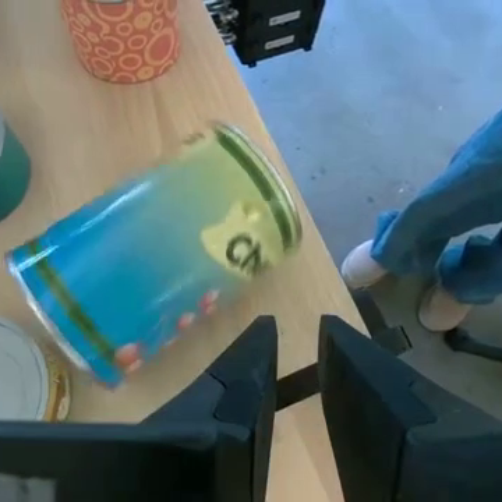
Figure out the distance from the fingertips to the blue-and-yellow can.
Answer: 7.5 cm
